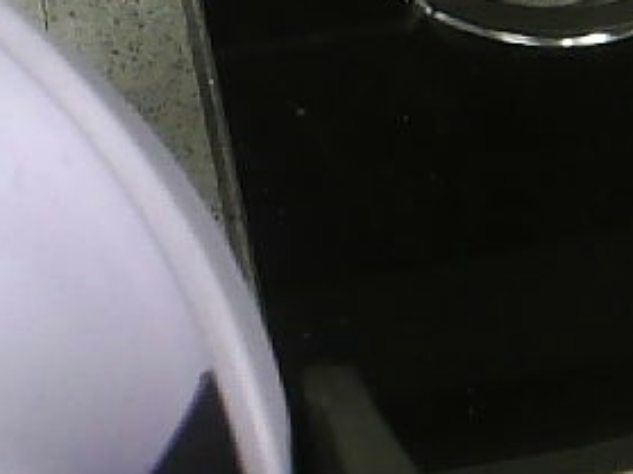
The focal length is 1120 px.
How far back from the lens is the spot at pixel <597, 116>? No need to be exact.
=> It's roughly 0.41 m from the lens.
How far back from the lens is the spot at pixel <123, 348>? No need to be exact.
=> It's roughly 0.14 m from the lens.
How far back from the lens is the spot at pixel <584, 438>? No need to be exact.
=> It's roughly 0.36 m from the lens.
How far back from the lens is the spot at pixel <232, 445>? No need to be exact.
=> It's roughly 0.10 m from the lens.
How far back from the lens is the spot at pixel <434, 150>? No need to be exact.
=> It's roughly 0.40 m from the lens.
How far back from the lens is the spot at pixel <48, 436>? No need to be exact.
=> It's roughly 0.15 m from the lens.
